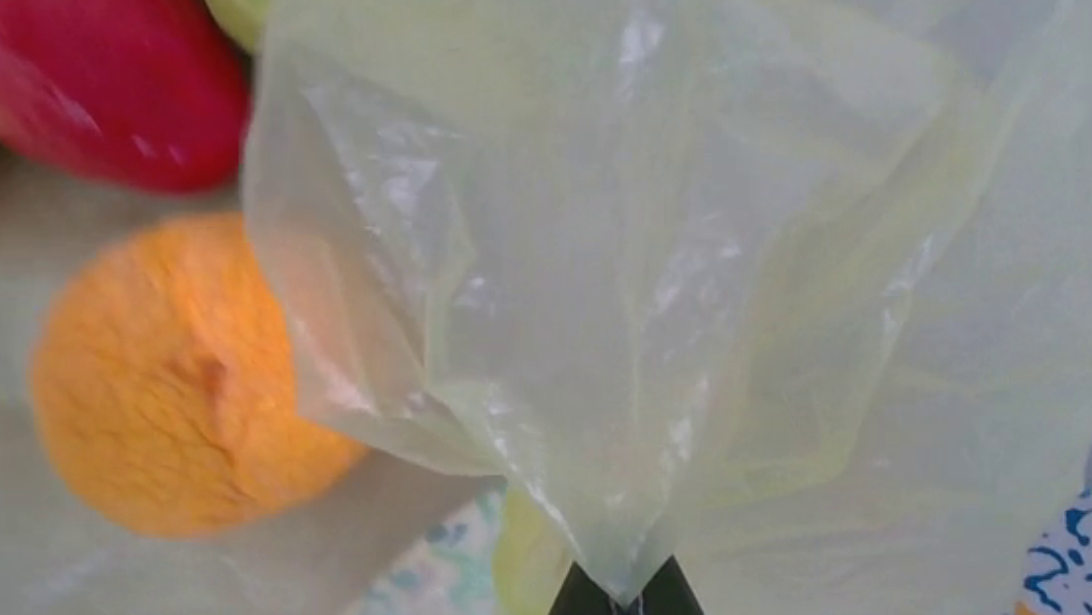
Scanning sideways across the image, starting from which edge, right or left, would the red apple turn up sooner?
left

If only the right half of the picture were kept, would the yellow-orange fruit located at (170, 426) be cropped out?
yes

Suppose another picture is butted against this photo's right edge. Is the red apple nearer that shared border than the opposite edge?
no

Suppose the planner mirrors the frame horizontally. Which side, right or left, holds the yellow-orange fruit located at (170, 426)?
right

